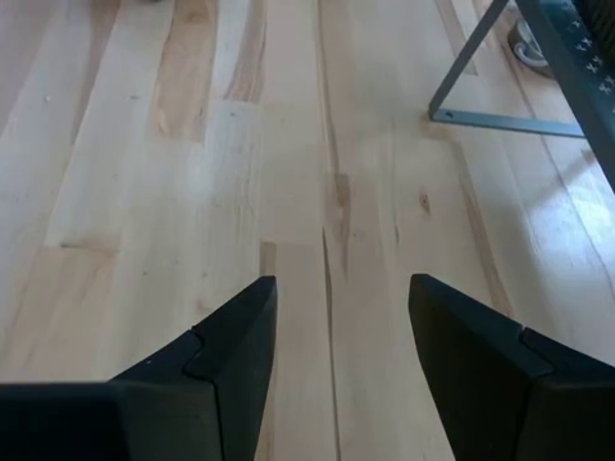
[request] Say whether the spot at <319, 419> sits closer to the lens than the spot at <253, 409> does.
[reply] No.
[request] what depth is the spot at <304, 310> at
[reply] 0.262 m.
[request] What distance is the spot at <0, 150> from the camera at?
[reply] 0.276 m.
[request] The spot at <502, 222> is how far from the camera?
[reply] 0.332 m.
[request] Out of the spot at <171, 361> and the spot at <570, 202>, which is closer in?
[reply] The spot at <171, 361>.
